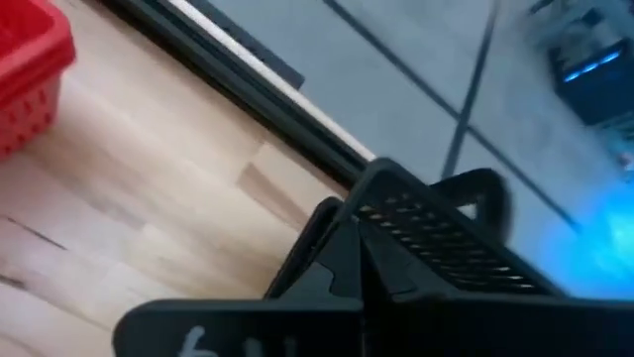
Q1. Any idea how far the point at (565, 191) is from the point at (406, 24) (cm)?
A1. I get 150.7 centimeters.

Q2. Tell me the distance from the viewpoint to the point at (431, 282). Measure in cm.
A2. About 6.6 centimeters from the camera.

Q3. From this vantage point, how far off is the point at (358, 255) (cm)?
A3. I'd say 8.1 centimeters.

